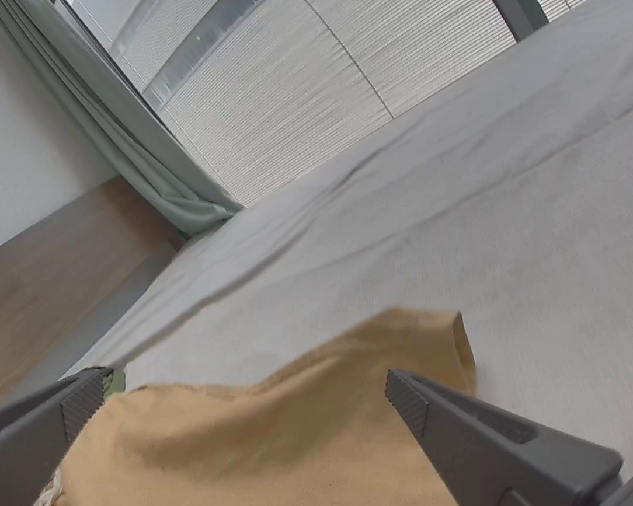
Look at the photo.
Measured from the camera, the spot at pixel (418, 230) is 34.1 cm away.
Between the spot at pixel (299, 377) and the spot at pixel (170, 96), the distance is 127.4 cm.
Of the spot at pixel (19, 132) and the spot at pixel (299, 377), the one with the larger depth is the spot at pixel (19, 132).
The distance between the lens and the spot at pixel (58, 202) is 91.7 cm.
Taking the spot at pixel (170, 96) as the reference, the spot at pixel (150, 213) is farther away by 19.2 cm.
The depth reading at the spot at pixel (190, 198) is 118.1 cm.
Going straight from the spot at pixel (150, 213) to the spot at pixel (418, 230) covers 126.9 cm.
